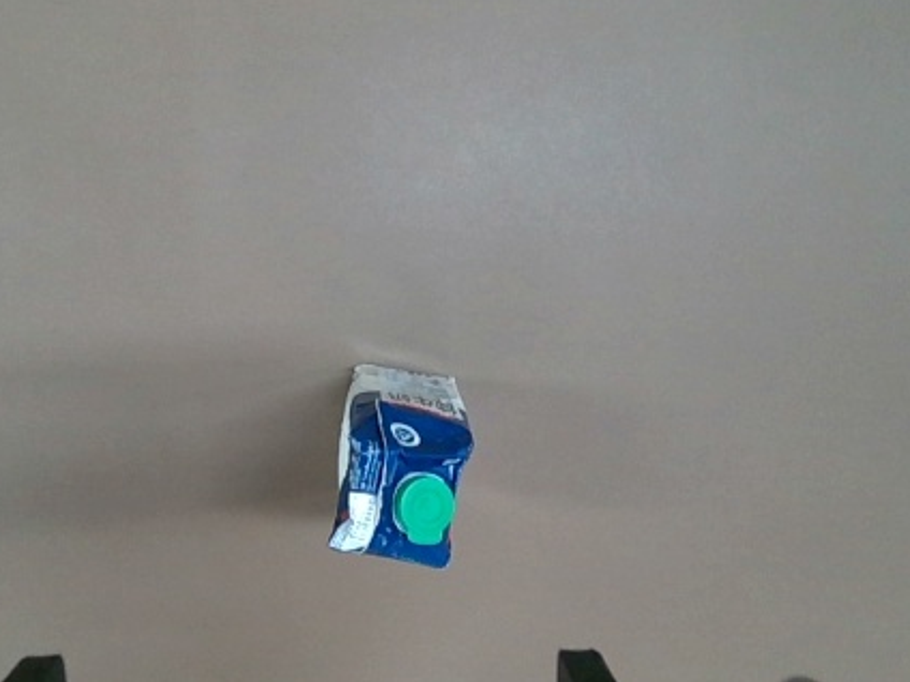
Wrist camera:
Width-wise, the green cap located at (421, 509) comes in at 31 millimetres.
